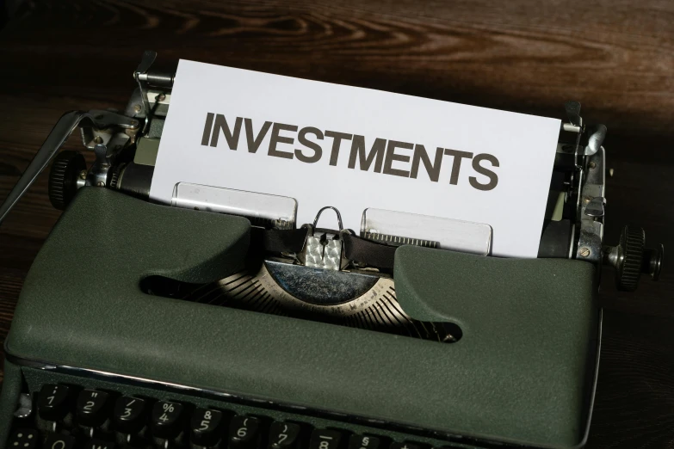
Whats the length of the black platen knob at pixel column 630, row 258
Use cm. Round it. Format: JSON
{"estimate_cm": 3}
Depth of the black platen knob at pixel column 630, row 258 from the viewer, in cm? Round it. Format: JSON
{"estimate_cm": 67}
